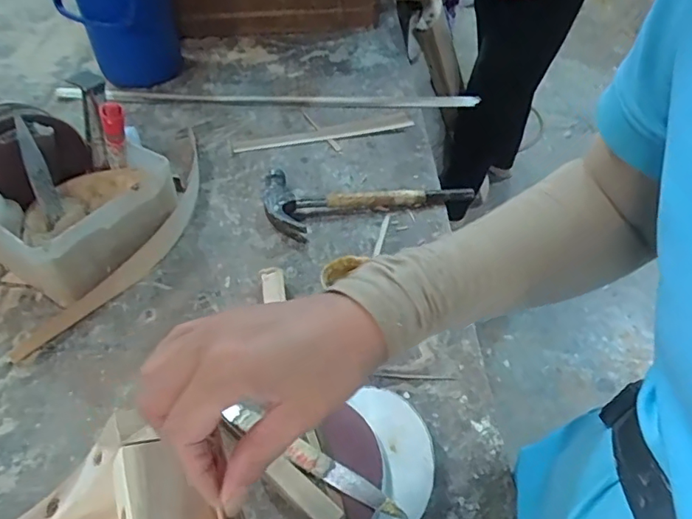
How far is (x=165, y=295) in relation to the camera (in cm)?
50.2

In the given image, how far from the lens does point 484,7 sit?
1.373 meters

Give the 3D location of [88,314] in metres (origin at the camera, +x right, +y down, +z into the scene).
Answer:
(-0.241, 0.052, 0.481)

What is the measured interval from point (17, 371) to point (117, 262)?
0.126 metres

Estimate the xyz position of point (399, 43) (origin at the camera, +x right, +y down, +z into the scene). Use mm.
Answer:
(90, -363, 862)

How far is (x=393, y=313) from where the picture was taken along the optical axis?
0.843 ft

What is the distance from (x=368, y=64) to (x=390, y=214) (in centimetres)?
33.8

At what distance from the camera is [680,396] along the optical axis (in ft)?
0.654

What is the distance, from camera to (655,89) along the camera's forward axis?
0.258m

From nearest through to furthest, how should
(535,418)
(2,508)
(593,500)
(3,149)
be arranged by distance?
(593,500), (2,508), (3,149), (535,418)

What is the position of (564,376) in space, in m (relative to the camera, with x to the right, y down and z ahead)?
(0.582, 0.312, 1.371)

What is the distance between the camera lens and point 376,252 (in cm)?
55.2

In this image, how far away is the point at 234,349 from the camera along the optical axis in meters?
0.228

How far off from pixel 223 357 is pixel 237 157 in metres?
0.463

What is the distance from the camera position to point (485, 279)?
0.943 ft

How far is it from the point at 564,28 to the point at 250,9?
854 millimetres

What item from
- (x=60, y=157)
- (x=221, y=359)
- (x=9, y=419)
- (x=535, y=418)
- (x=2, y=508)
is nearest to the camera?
(x=221, y=359)

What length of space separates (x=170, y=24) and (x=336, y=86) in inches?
10.67

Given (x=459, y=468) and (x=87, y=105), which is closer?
(x=459, y=468)

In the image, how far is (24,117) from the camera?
1.535 ft

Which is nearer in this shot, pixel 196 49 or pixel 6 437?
pixel 6 437

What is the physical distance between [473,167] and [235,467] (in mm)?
1410

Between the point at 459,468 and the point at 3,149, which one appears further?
the point at 3,149
